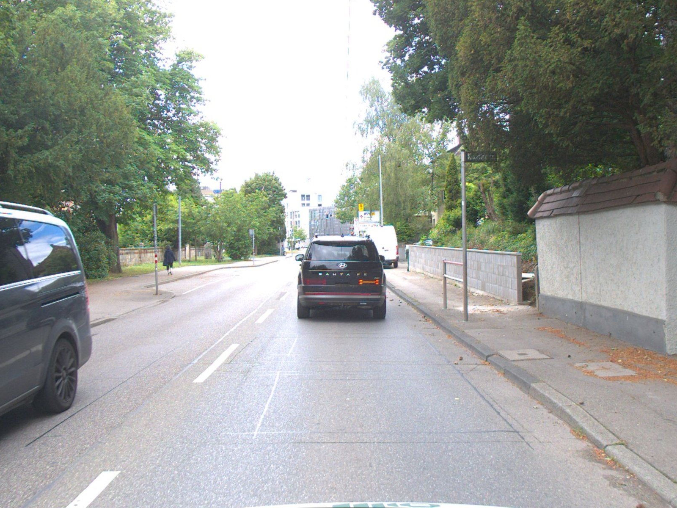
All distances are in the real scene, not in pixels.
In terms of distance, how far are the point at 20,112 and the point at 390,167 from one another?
130ft

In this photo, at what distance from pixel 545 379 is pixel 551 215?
20.2 feet

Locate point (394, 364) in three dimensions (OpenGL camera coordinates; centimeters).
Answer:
(70, -130, -848)

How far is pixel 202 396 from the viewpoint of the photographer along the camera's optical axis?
659 centimetres

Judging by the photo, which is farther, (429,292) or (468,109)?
(429,292)

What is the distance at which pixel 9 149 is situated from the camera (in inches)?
793

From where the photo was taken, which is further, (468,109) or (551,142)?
(551,142)

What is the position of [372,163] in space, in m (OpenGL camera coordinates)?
(3.13, 7.77, -61.53)

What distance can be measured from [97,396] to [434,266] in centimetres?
2241

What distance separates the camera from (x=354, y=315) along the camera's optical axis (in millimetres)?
14350

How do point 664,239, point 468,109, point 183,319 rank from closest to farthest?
point 664,239, point 468,109, point 183,319

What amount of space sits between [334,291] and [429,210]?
5044cm

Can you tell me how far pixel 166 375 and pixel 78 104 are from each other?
1670 centimetres

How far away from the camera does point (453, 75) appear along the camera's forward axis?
10.2 m

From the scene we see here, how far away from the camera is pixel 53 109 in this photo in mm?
21192

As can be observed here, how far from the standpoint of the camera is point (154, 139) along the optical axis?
38.5 metres

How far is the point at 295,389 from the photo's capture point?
7008 millimetres

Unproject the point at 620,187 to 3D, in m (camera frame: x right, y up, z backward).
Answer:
(4.05, 0.92, -9.75)

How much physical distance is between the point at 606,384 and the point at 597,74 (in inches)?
129

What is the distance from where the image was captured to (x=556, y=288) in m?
12.4

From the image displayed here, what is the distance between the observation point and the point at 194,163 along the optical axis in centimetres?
4218

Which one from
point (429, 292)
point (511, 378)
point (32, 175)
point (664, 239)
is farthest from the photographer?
point (32, 175)

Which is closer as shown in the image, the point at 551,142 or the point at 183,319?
the point at 551,142
